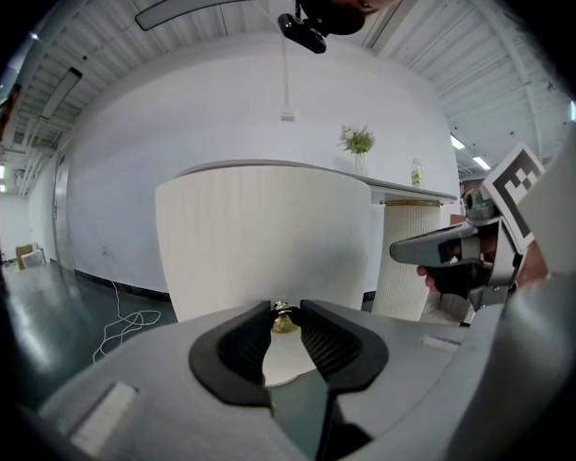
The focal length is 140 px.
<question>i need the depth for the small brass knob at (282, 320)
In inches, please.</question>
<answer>around 3.6 inches</answer>
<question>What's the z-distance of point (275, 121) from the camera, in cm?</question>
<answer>around 80.2 centimetres</answer>
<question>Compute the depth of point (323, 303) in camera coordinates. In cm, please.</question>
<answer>around 9.1 centimetres</answer>
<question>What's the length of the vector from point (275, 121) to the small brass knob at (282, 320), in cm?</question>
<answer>around 105.7 centimetres</answer>
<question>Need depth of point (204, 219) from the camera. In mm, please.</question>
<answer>around 100 millimetres</answer>
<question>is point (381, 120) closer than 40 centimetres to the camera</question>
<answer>no</answer>
